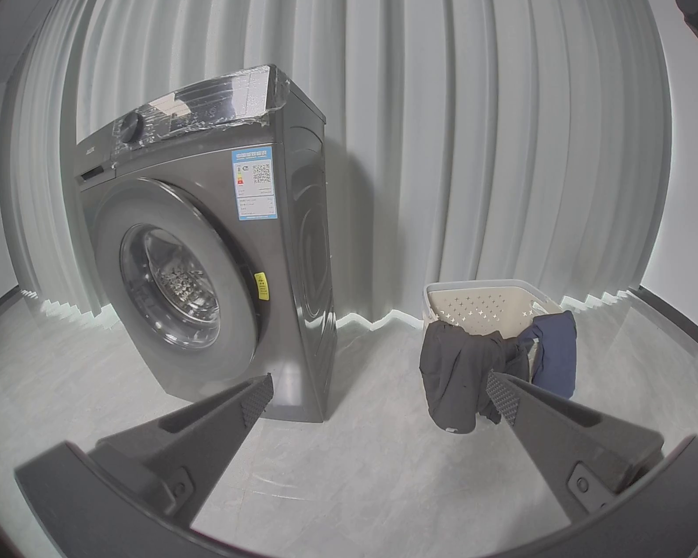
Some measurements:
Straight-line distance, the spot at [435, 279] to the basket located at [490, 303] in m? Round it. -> 0.29 metres
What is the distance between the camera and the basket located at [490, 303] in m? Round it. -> 0.67 metres
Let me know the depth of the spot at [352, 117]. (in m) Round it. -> 0.72 metres
